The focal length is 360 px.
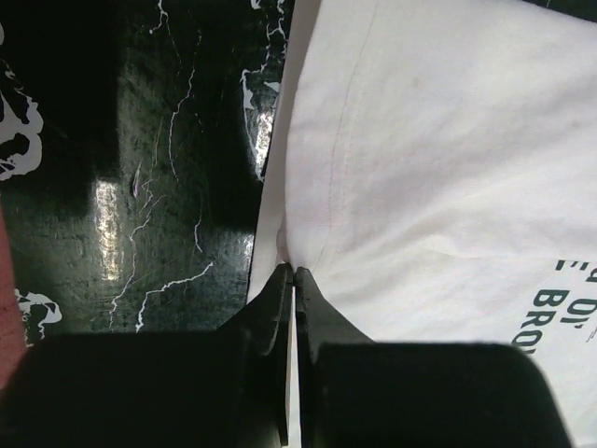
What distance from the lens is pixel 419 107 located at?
0.150 meters

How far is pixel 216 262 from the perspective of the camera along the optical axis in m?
0.164

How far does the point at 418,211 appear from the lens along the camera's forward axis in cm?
16.7

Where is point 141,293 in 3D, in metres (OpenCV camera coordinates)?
(-0.070, 0.029, 0.161)

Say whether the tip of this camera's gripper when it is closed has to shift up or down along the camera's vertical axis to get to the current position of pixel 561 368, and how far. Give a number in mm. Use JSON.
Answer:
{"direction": "down", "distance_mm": 92}

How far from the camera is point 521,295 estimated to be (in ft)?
0.747

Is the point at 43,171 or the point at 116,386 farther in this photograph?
the point at 43,171

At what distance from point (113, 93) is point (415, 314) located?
0.589 ft

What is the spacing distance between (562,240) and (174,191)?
21.1 cm

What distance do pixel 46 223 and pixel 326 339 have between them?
12.1 cm

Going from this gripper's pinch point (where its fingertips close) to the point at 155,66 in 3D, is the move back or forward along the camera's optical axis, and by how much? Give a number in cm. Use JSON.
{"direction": "back", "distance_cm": 2.6}

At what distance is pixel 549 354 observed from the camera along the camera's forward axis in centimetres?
27.1

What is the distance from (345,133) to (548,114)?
0.097 meters

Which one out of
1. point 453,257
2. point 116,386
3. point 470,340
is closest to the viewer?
point 116,386

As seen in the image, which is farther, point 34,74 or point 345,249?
point 345,249

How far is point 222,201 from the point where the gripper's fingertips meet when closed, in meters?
0.043

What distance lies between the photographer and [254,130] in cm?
14.1

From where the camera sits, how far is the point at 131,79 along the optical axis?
12.3 cm

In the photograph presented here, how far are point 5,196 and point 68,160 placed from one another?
1.03 inches

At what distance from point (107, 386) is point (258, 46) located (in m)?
0.125

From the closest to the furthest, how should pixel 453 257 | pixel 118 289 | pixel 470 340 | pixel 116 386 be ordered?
pixel 116 386, pixel 118 289, pixel 453 257, pixel 470 340

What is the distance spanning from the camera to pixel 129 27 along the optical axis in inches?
4.56

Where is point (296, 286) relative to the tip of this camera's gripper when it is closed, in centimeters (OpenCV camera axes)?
(0.1, 0.1, -2.1)

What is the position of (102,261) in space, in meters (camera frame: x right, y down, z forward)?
(-0.082, 0.014, 0.149)

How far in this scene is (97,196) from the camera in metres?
0.137

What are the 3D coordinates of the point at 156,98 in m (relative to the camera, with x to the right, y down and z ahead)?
(-0.051, -0.045, 0.127)

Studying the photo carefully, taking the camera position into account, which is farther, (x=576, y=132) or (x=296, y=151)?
(x=576, y=132)
